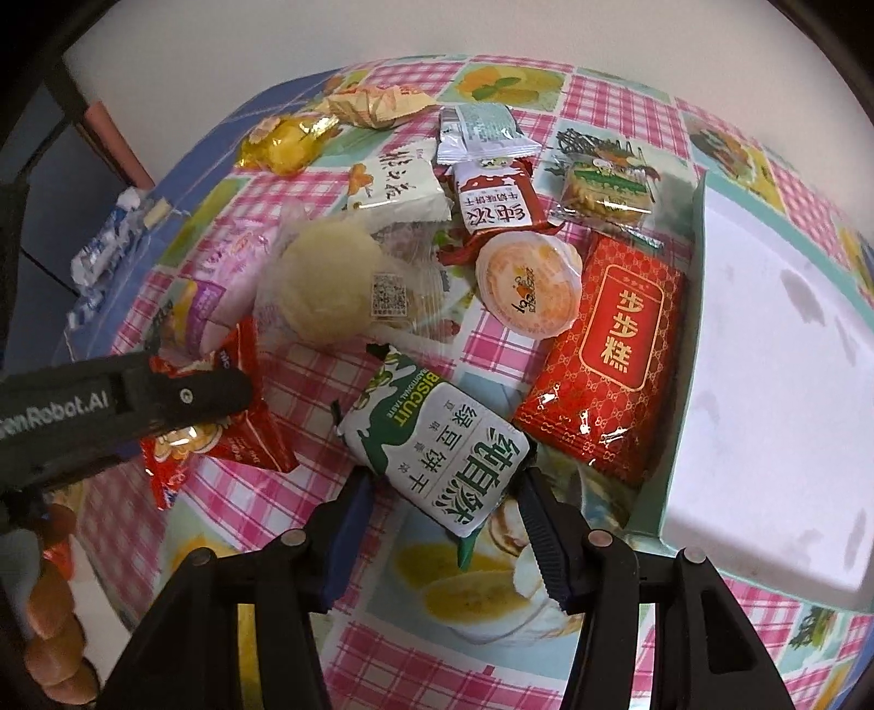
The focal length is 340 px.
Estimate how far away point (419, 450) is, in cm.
11.2
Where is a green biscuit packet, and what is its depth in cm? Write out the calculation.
Pixel: (437, 443)
Edge pixels: (363, 392), (504, 496)
Size in pixels = √((504 - 363)² + (496 - 392)²) = 175 px
True size ≈ 6.2 cm
Distance from the camera = focal length × true size / size in pixels = 340 × 6.2 / 175 = 12.0 cm
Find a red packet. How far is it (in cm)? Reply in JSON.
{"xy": [607, 355], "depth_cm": 12.8}
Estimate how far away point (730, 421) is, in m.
0.117
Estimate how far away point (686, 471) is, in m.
0.115
